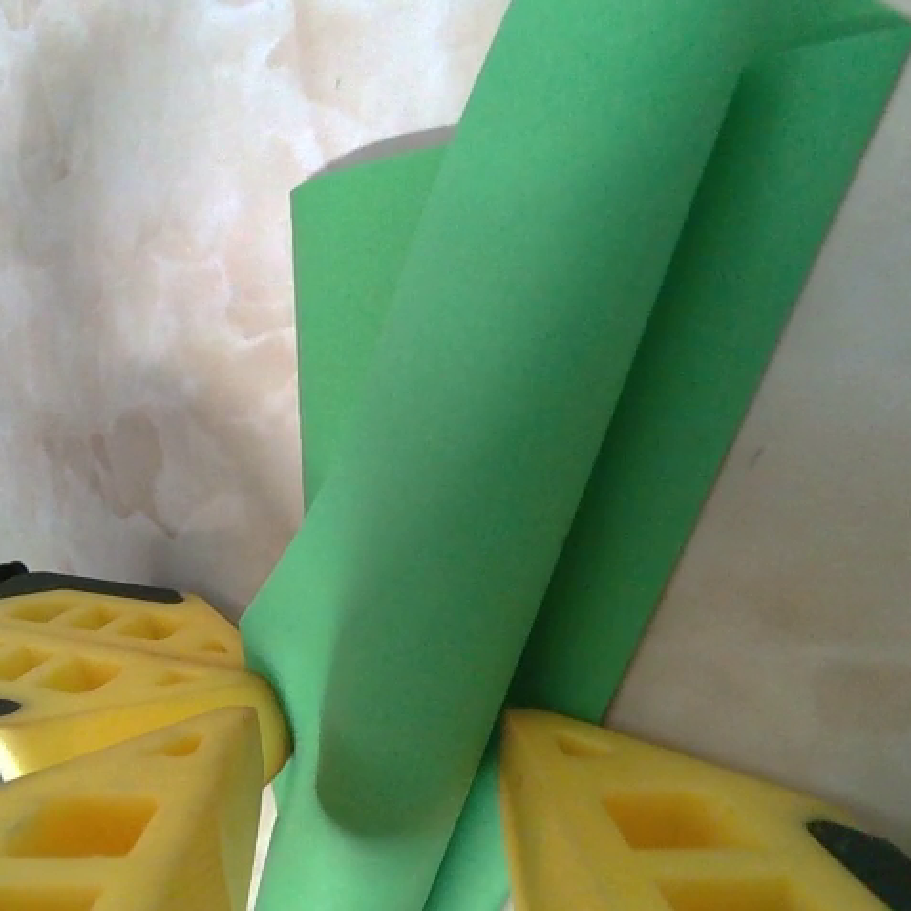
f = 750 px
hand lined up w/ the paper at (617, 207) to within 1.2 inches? No.
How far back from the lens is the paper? Approx. 2.6 inches.
